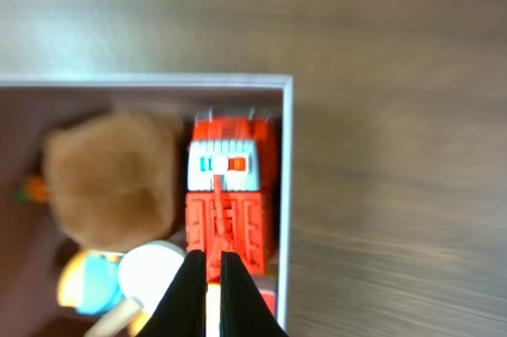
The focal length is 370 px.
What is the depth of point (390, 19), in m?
0.26
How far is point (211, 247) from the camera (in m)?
0.22
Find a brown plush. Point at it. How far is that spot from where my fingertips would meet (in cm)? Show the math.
Where the fingertips would meet: pixel (211, 267), depth ≈ 9.5 cm
Brown plush: pixel (111, 159), depth ≈ 22.5 cm
Ahead = object depth - fingertip depth = 22.5 - 9.5 = 13.0 cm
Right of the fingertips ≈ -6.2 cm
Down from the fingertips ≈ -1.9 cm
Straight-line distance = √(ahead² + right² + down²) = √(13.0² + (-6.2)² + (-1.9)²) = 14.5 cm
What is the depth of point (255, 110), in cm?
26.4
